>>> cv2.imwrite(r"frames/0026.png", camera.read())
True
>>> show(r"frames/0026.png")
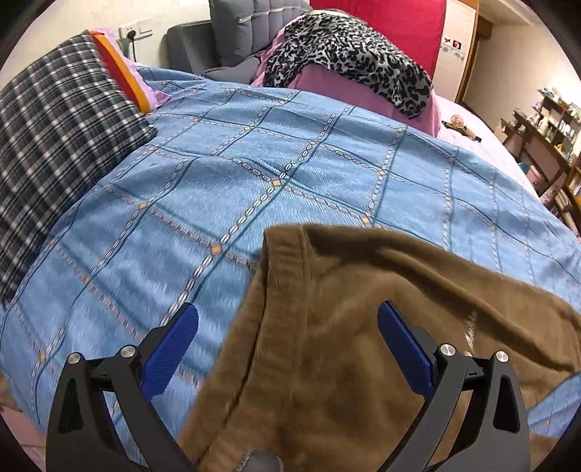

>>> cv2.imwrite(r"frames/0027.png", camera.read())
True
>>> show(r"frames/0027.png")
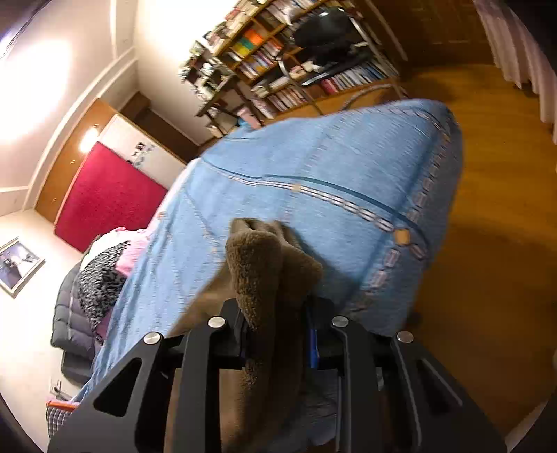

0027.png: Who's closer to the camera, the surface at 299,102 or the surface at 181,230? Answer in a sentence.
The nearer one is the surface at 181,230.
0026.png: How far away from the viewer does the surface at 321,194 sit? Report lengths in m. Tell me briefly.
Around 0.302 m.
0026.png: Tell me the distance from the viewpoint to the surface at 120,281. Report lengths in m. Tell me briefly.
Maybe 0.202 m.
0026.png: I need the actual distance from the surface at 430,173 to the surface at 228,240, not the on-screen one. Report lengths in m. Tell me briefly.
Around 0.386 m.
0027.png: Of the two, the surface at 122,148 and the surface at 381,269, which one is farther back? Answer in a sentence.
I'd go with the surface at 122,148.
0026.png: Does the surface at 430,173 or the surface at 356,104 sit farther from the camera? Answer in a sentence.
The surface at 356,104 is more distant.
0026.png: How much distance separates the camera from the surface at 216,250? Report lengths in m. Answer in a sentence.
That's 0.236 m.
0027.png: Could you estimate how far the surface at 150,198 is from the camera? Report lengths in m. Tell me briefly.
About 3.191 m.
